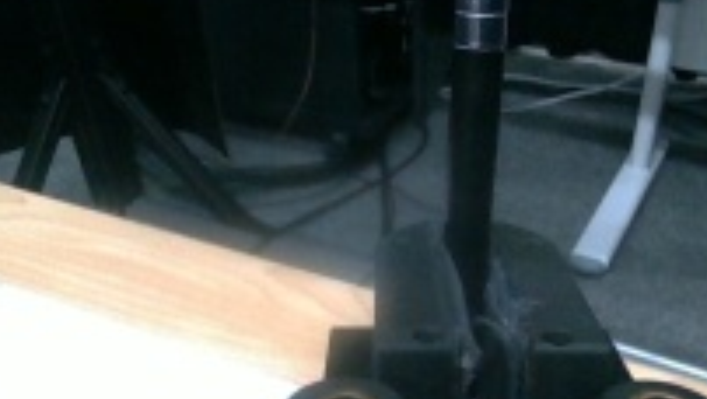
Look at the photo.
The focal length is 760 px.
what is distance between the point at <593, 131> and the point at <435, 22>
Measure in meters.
0.50 m
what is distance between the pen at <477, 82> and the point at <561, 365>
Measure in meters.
0.04 m
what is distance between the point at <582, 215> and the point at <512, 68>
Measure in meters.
0.72 m
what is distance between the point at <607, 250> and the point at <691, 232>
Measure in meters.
0.22 m
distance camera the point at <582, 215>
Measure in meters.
1.54 m
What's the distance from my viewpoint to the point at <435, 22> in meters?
1.61 m
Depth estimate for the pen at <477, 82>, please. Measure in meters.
0.09 m
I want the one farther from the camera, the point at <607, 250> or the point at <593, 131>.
the point at <593, 131>
